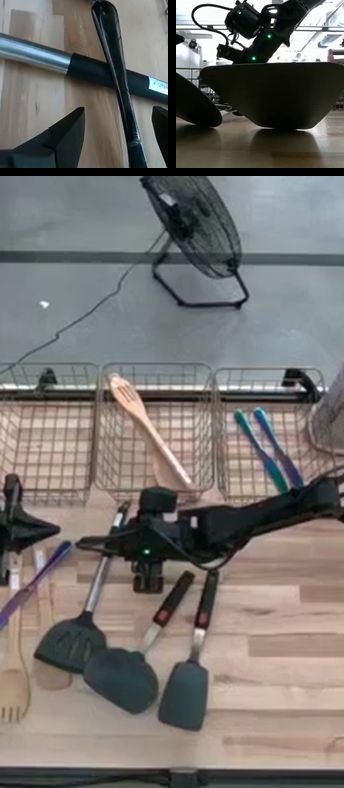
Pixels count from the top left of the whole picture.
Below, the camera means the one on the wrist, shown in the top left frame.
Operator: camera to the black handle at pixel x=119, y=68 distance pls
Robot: approximately 11.2 centimetres
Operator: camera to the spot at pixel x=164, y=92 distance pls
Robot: approximately 12.2 centimetres
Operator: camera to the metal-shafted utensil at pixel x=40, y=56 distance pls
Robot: approximately 11.0 centimetres
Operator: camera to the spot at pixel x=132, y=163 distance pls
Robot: approximately 10.2 centimetres
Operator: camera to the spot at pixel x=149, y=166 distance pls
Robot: approximately 12.0 centimetres
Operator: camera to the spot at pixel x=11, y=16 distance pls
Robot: approximately 13.1 centimetres
